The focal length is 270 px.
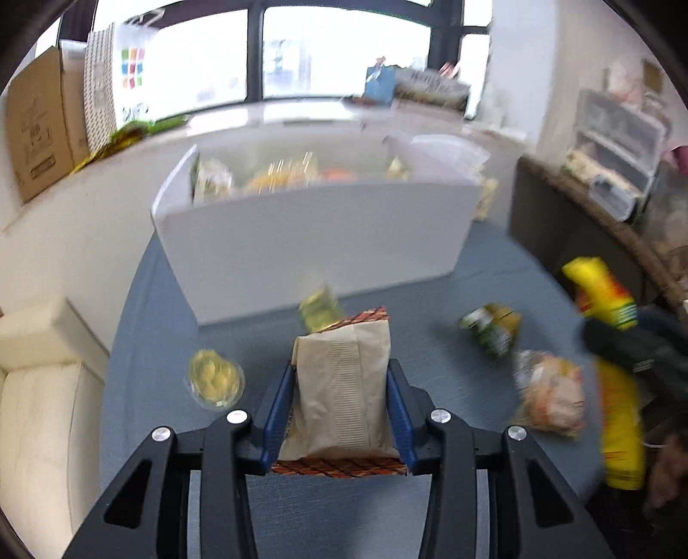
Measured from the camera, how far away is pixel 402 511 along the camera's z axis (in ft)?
0.424

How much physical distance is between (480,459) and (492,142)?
26.72 inches

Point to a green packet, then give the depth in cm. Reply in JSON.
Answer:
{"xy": [492, 329], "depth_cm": 20.8}

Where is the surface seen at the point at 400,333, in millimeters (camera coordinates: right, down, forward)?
(55, 32, 233)

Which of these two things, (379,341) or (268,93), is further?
(268,93)

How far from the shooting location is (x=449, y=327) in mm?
241

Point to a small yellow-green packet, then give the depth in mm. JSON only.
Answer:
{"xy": [320, 308], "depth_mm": 229}

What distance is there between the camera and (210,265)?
0.185 meters

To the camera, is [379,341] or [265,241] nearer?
[379,341]

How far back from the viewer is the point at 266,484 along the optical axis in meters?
0.140

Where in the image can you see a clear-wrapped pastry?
(548,398)

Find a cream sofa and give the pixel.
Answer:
(47,387)

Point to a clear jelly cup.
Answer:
(214, 379)

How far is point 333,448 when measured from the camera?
98mm

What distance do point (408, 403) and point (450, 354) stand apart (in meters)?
0.153

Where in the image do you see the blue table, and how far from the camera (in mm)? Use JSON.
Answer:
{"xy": [267, 516], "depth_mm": 123}

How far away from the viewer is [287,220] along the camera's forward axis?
0.181m

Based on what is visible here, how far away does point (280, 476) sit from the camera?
145 millimetres

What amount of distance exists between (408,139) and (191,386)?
38.7 centimetres

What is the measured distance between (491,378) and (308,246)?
19.6 centimetres

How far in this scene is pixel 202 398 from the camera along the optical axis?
17.7cm

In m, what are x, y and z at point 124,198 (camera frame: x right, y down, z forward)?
(-0.391, -0.181, 0.338)

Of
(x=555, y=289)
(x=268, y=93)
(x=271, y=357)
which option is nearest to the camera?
(x=271, y=357)
